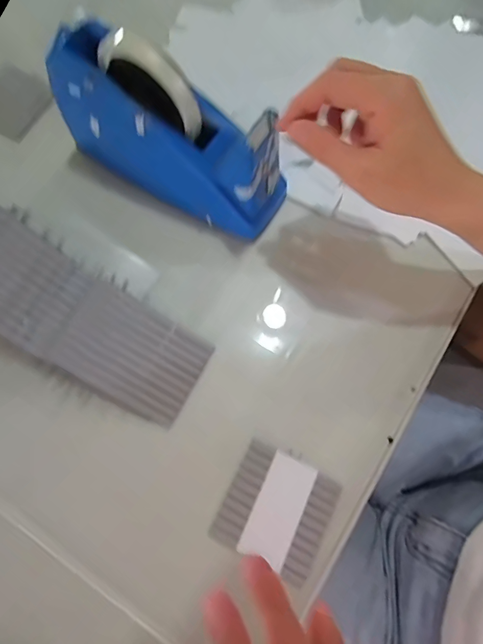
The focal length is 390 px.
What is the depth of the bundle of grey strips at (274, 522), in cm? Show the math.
Opposite edges: (288, 454), (239, 554)
True size ≈ 8.5 cm
Size in pixels = √((288 - 239)² + (554 - 454)²) = 111 px
Depth = focal length × true size / size in pixels = 390 × 8.5 / 111 = 29.9 cm
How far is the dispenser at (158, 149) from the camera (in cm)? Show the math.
Opposite edges: (46, 68), (286, 192)
True size ≈ 23.1 cm
Size in pixels = √((286 - 46)² + (192 - 68)²) = 270 px
Depth = focal length × true size / size in pixels = 390 × 23.1 / 270 = 33.4 cm
